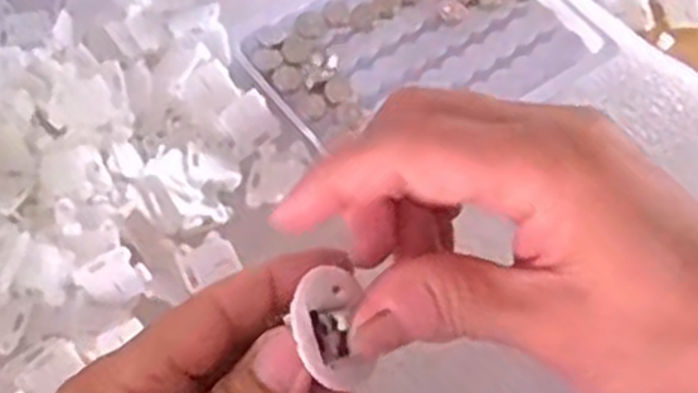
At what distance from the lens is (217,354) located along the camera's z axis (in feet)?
0.79

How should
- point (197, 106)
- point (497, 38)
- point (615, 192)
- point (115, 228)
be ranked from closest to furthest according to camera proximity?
point (615, 192) < point (115, 228) < point (197, 106) < point (497, 38)

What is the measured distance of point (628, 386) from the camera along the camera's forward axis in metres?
0.22

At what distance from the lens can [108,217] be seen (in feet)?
0.99

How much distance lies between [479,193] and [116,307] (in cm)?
14.1

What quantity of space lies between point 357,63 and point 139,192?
0.338ft

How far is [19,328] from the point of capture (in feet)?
0.96

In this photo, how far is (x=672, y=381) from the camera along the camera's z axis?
0.22m

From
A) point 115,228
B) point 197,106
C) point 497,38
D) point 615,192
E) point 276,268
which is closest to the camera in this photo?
point 615,192

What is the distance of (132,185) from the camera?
0.31 m

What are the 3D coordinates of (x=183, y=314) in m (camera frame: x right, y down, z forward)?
(-0.044, 0.031, 0.237)

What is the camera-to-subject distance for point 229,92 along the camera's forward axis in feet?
1.11

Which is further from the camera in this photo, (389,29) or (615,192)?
(389,29)

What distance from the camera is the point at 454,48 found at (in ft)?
1.21

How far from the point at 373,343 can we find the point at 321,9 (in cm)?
17.1

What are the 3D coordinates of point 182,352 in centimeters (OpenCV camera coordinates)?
(-4.4, 4.1, 23.5)

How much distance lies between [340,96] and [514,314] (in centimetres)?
14.4

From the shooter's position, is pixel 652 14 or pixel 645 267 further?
pixel 652 14

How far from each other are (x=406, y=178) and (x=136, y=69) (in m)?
0.16

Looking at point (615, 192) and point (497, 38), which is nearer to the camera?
point (615, 192)

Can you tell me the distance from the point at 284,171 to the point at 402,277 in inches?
4.31

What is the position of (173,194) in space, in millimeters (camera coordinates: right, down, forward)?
(-61, -1, 314)

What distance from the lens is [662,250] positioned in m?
0.21
